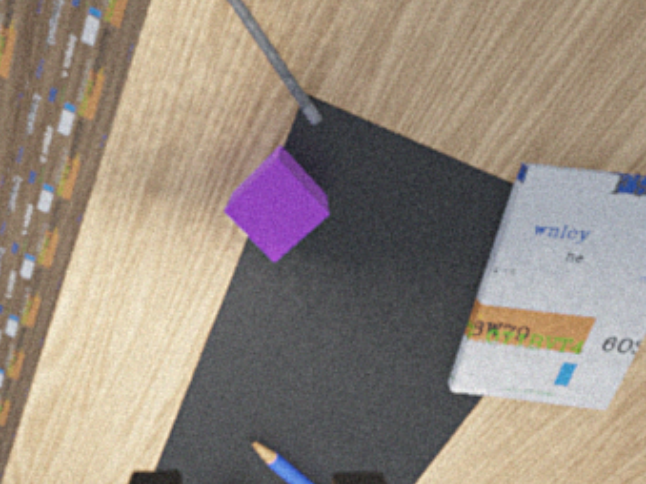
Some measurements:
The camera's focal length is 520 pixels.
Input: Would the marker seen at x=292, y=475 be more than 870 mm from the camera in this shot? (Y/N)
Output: N
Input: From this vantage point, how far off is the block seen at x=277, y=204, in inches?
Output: Somewhere near 12.8 in.
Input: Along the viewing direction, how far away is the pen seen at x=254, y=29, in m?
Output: 0.331 m.
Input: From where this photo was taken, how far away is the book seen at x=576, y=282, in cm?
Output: Looks like 39.0 cm.
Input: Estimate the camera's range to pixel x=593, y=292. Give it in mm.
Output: The depth is 393 mm.
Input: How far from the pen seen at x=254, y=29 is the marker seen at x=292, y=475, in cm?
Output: About 35.5 cm, straight-line.
